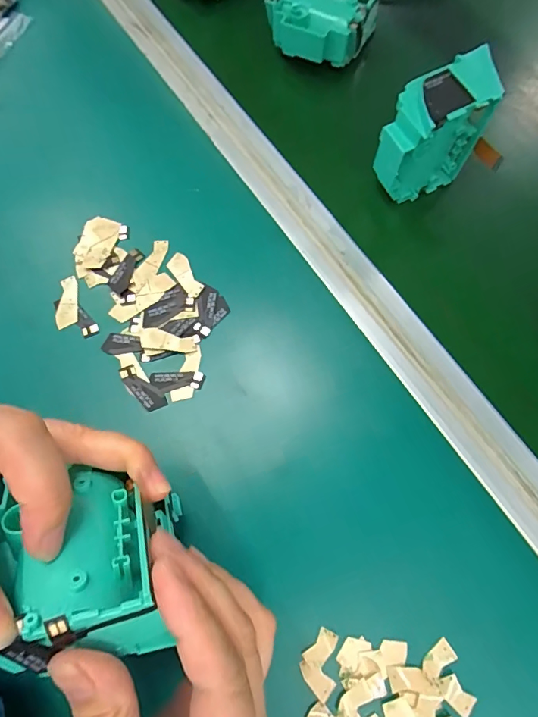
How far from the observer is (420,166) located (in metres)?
0.286

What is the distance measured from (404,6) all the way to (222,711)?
0.501m

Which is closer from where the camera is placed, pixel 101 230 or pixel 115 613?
pixel 115 613

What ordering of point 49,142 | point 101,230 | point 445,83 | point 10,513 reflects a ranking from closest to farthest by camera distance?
point 10,513
point 445,83
point 101,230
point 49,142

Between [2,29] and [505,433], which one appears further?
[2,29]

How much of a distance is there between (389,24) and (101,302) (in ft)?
1.153

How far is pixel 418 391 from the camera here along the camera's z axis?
0.270m

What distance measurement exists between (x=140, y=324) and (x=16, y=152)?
1.037 feet

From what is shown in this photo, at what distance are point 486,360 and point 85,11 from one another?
23.49 inches

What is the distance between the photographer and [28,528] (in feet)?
0.480

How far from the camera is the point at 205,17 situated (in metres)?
0.377

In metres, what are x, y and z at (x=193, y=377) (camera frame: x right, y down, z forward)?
(-0.049, 0.012, 0.275)

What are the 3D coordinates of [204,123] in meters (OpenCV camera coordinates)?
(-0.051, -0.185, 0.336)

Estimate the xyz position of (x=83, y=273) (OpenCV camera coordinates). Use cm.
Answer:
(-13.0, -6.0, 29.8)

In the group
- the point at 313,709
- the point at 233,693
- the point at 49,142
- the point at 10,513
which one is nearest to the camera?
the point at 233,693

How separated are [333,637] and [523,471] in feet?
0.473

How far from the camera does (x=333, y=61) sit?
0.341m

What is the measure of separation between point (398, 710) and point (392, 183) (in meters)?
0.308

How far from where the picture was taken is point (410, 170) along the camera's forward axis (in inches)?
11.19

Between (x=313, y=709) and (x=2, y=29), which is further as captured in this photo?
(x=2, y=29)

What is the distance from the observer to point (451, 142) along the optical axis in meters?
0.281

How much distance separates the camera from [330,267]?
299mm

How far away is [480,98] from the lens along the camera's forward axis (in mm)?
251
